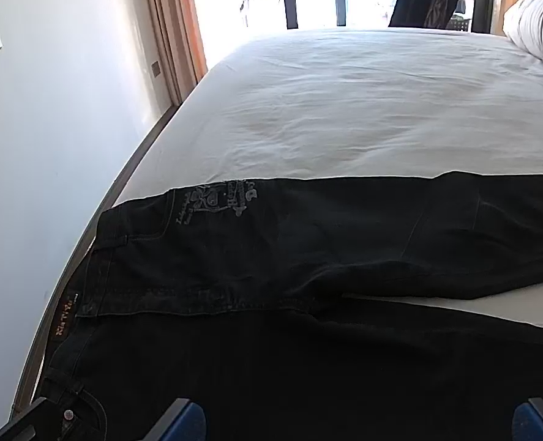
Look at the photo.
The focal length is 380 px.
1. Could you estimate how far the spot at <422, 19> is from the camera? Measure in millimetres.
1925 millimetres.
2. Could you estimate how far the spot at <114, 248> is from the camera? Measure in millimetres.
407 millimetres.
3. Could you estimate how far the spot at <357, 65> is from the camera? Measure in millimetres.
866 millimetres.
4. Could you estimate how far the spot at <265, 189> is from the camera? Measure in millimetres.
450 millimetres.
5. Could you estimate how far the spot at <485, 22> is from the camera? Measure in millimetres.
2216 millimetres.
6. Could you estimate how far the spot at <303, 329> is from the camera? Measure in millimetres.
305 millimetres.
